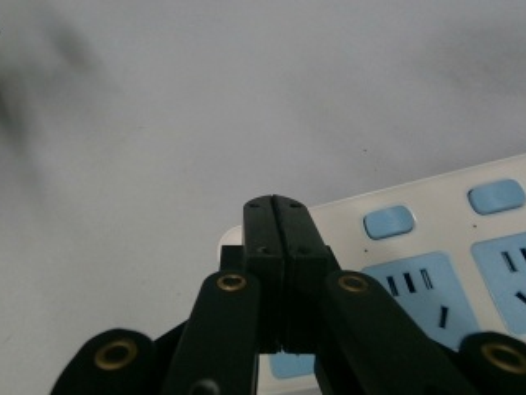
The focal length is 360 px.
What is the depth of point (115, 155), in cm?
23.9
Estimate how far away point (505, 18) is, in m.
0.20
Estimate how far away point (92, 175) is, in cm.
23.7
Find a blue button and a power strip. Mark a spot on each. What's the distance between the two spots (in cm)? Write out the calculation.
Blue button: pixel (497, 196), depth ~ 13.9 cm
Power strip: pixel (466, 237), depth ~ 13.7 cm
Offset across the image ~ 2.1 cm
Depth offset = 13.9 - 13.7 = 0.2 cm
Total distance = sqrt(offset across the image**2 + depth offset**2) = sqrt(2.1**2 + 0.2**2) = 2.1 cm
